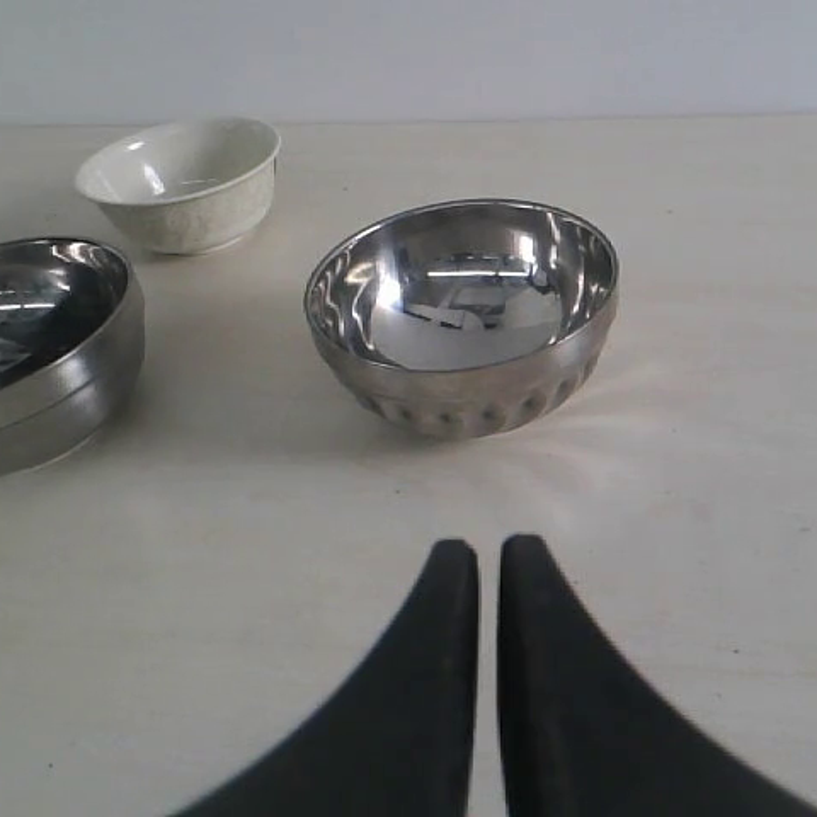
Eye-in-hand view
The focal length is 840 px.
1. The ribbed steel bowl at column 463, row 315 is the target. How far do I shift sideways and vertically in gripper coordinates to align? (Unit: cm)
Left by 1 cm, down by 4 cm.
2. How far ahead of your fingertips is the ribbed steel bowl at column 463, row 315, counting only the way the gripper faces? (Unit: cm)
27 cm.
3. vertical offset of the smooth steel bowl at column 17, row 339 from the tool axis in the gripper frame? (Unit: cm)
Down by 6 cm.
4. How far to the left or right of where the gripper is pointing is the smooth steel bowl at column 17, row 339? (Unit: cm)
Left by 23 cm.
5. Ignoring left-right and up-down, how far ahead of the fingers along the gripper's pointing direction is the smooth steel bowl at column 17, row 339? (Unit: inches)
12 in.
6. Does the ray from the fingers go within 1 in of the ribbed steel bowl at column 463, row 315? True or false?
False.
